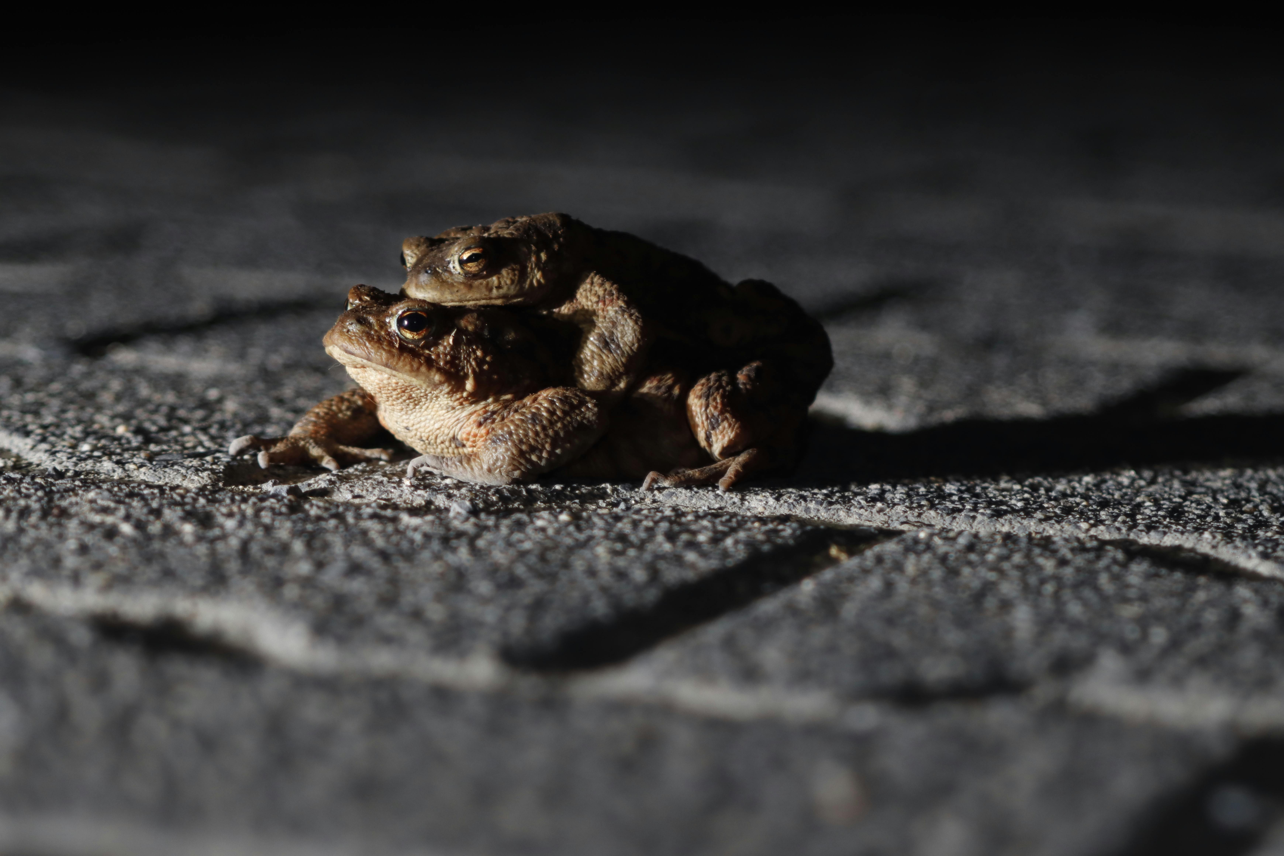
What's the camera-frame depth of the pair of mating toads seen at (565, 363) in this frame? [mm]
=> approximately 308 millimetres
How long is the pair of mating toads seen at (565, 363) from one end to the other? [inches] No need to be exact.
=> approximately 4 inches
